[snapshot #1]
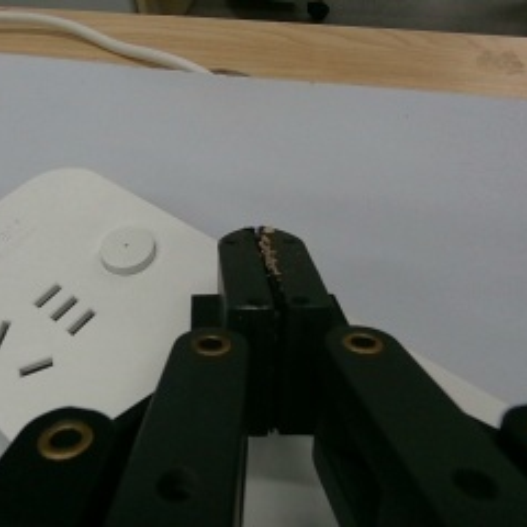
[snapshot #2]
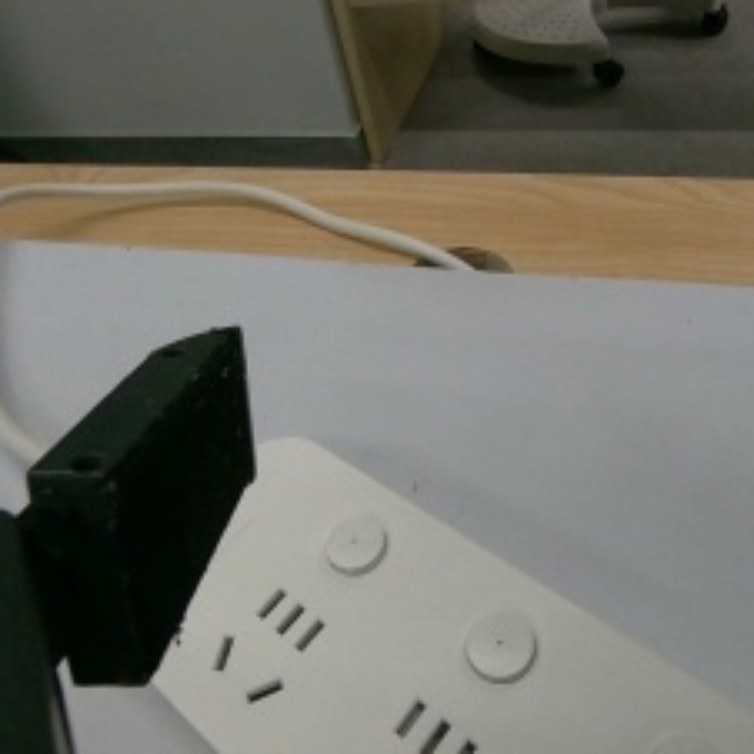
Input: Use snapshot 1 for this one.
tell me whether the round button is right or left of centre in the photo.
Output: left
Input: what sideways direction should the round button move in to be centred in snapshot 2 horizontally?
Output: left
